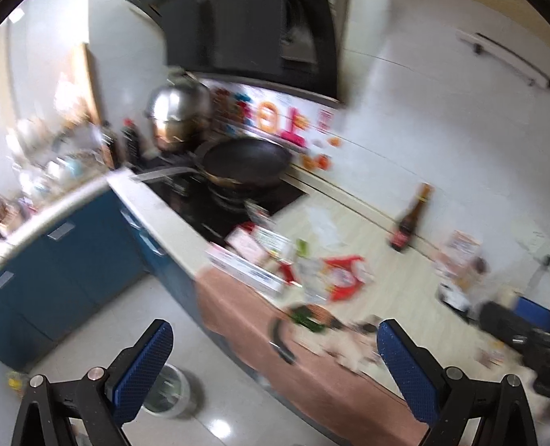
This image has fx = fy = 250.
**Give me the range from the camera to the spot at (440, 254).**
about 63.2 centimetres

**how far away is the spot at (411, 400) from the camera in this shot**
about 6.5 centimetres

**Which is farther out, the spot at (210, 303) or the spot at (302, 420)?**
the spot at (302, 420)

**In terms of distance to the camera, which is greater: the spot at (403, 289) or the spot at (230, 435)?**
the spot at (230, 435)

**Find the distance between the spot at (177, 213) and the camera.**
about 75.2 centimetres

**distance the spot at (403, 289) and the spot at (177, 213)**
about 72.0 centimetres

